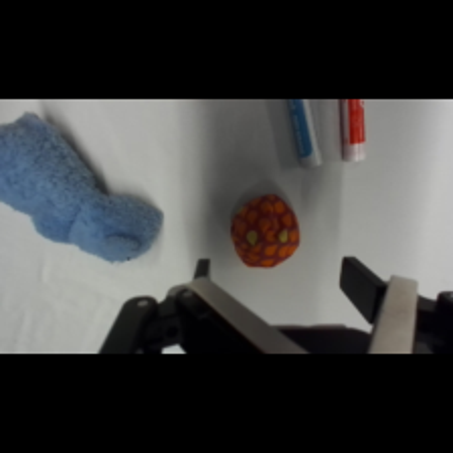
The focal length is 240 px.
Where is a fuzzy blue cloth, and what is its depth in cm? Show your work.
Position in the image: (41, 176)
Edges: (39, 232), (88, 170)
Size in the image = sqrt((88 - 39)^2 + (232 - 170)^2) = 79 px
Real size ≈ 6.6 cm
Depth = focal length * real size / size in the image = 240 * 6.6 / 79 = 20.1 cm
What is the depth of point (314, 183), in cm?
24.5
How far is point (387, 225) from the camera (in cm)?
25.7
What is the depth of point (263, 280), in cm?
27.7
